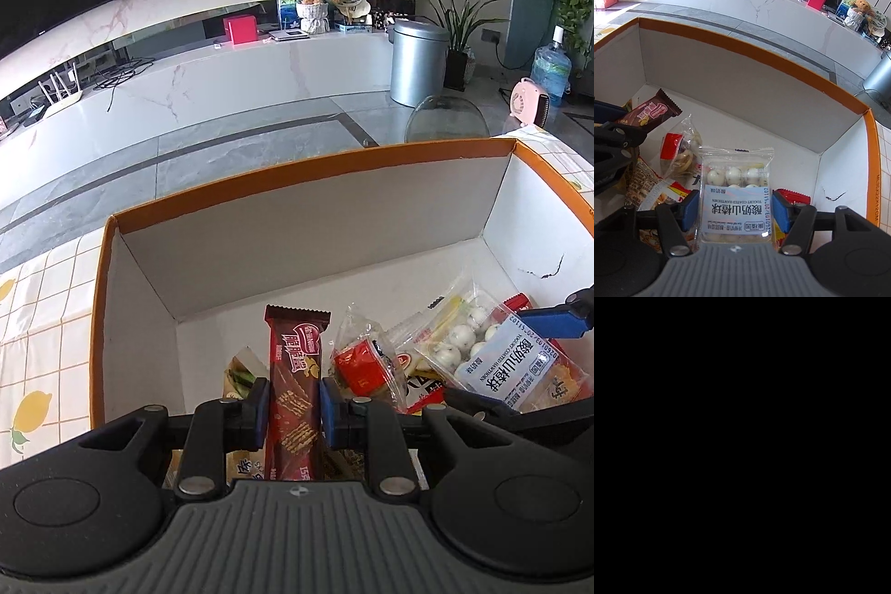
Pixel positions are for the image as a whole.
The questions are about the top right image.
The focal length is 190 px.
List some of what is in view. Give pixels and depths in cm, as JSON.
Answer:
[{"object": "bar", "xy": [650, 113], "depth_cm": 15.6}, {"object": "red label", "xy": [670, 145], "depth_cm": 16.2}, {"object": "box floor", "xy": [743, 134], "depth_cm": 23.8}]

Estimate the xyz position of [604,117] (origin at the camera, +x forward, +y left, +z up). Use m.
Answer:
(0.133, 0.120, 0.027)

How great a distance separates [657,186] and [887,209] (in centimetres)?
33.6

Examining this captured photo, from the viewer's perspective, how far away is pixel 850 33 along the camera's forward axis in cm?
106.0

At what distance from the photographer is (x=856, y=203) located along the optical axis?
137 millimetres

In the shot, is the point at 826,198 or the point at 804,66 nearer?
the point at 826,198

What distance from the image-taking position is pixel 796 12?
108.7 centimetres

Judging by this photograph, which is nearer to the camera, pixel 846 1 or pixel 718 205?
pixel 718 205

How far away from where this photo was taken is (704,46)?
173mm

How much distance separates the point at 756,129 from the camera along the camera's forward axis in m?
0.25

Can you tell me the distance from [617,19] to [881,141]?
1833 millimetres

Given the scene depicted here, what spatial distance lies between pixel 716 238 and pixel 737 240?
0.56 inches

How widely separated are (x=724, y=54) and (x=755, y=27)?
1.36 metres

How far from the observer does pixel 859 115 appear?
17.6 cm

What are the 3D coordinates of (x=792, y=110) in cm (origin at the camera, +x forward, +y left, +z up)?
(20.7, -5.6, 4.2)

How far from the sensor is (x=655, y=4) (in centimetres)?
122.6

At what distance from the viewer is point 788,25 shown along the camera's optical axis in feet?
3.93
